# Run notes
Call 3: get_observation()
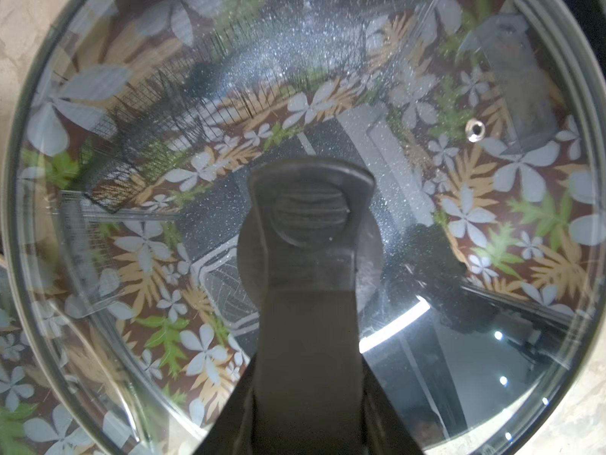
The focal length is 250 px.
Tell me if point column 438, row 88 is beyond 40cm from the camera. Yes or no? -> No.
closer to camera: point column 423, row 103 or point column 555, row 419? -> Point column 423, row 103.
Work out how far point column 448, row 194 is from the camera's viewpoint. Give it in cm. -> 21.5cm.
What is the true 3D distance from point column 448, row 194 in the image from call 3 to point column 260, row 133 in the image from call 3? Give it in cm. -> 16.9cm.
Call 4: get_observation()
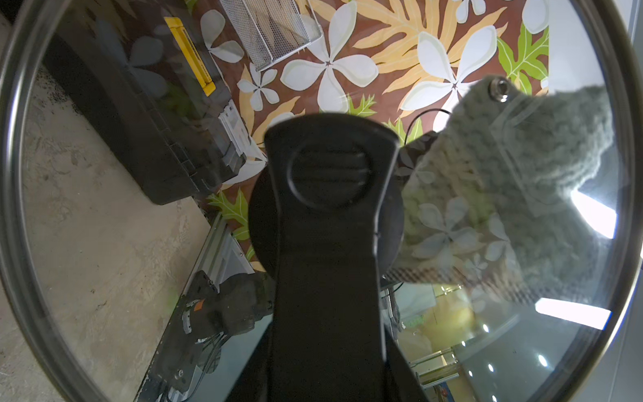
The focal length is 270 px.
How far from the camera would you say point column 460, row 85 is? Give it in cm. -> 65.3cm.
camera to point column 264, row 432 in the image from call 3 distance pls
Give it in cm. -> 6.8cm.
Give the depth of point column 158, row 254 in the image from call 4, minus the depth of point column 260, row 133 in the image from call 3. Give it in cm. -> 28.7cm.
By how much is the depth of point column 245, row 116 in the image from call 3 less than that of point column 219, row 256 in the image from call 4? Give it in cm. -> 48.4cm.
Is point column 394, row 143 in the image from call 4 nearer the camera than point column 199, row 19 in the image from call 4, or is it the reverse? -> Point column 394, row 143 in the image from call 4.
